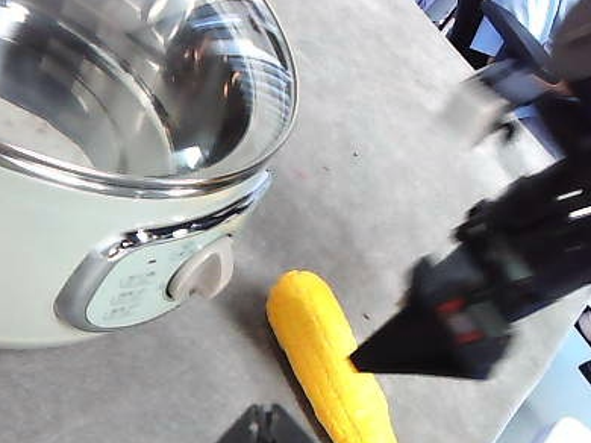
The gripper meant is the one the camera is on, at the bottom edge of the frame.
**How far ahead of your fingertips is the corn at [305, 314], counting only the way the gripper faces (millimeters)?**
approx. 277 mm

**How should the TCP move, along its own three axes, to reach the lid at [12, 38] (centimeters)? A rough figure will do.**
left: 15 cm; up: 7 cm; forward: 31 cm

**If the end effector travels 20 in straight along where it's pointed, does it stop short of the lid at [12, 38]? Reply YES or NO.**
NO

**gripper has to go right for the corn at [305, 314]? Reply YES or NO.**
YES

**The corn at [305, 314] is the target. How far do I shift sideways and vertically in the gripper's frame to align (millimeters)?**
right: 25 mm; down: 92 mm

